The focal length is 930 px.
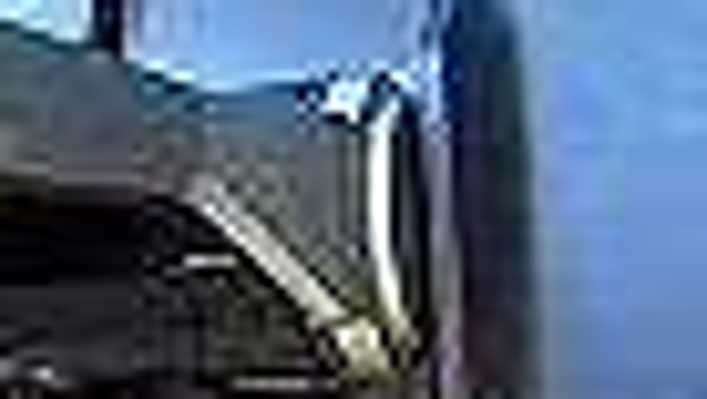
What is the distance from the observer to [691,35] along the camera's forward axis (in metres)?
0.38

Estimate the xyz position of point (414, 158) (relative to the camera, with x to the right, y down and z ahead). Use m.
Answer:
(0.024, -0.016, 0.362)

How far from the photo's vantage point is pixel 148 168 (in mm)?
239

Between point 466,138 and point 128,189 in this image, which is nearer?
point 128,189

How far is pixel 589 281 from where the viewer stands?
375mm

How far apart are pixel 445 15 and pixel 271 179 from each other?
0.525 ft

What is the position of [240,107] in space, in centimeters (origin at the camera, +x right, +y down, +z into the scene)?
(-3.4, -2.8, 28.1)

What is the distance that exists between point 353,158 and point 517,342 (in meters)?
0.11

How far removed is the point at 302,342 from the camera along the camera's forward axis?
1.074 ft

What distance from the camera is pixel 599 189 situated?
381 mm

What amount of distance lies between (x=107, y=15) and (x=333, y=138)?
0.804 feet

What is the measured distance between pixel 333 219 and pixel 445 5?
0.14 m

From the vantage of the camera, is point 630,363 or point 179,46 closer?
point 630,363

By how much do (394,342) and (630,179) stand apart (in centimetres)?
12.0

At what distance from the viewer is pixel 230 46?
0.49 meters

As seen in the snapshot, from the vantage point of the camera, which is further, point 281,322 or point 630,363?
point 630,363

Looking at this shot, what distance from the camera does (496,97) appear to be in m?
0.40

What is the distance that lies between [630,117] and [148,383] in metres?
0.25

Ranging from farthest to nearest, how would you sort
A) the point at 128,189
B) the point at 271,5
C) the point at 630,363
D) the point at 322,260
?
the point at 271,5 > the point at 630,363 > the point at 322,260 > the point at 128,189

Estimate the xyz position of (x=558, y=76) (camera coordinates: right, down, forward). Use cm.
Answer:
(8.6, -5.2, 39.4)

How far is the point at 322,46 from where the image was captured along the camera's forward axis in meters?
0.47

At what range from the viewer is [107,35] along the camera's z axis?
0.51 m

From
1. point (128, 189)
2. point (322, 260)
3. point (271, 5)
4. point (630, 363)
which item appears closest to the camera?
point (128, 189)
